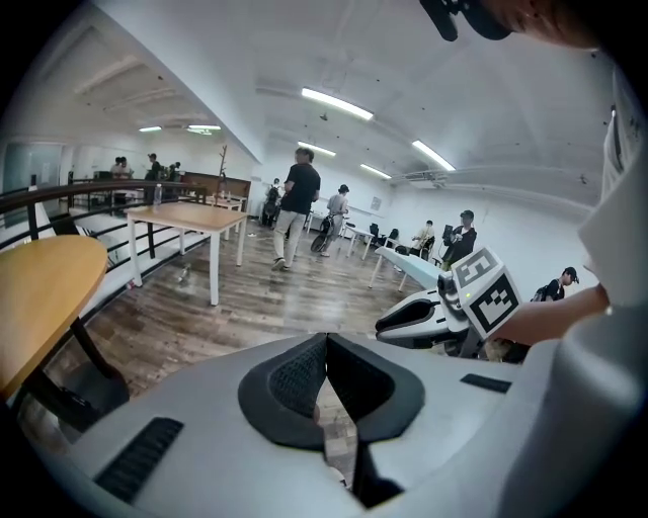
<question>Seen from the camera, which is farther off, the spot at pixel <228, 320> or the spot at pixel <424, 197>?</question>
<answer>The spot at pixel <424, 197>.</answer>
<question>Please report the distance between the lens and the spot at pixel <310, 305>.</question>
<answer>Approximately 1.72 m.</answer>
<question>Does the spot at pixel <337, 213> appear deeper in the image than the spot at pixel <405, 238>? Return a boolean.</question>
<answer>False</answer>
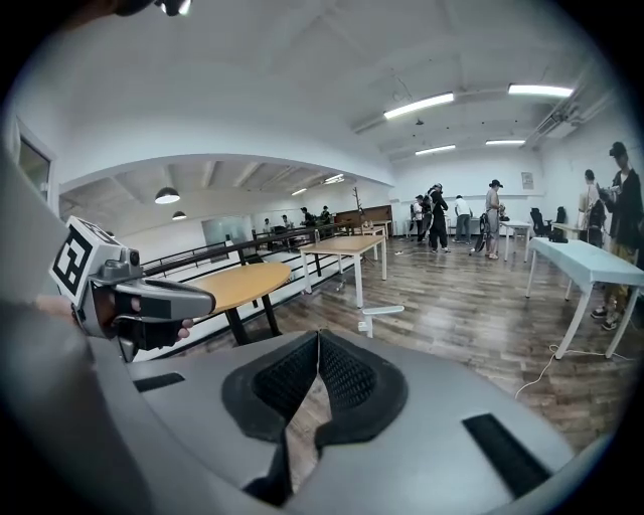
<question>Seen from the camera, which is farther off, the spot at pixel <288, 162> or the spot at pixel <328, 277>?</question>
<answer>The spot at pixel <328, 277>.</answer>
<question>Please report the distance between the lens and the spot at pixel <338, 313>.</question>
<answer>Approximately 1.78 m.</answer>
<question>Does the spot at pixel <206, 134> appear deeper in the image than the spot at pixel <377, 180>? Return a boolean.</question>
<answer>False</answer>
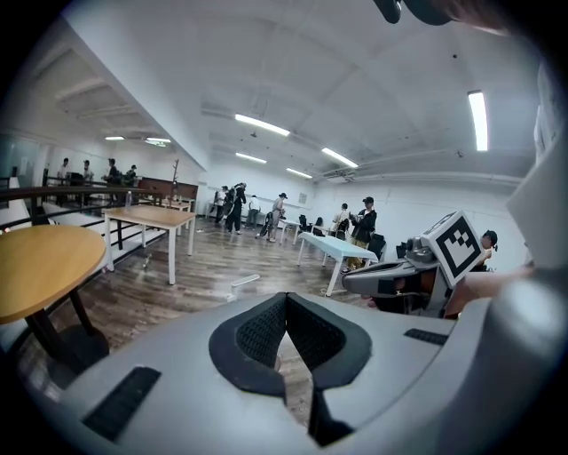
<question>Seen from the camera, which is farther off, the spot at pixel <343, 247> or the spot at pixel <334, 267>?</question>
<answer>The spot at pixel <334, 267>.</answer>
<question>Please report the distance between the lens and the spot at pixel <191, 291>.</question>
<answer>Approximately 1.28 m.</answer>
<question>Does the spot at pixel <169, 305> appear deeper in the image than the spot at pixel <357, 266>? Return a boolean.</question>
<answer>False</answer>
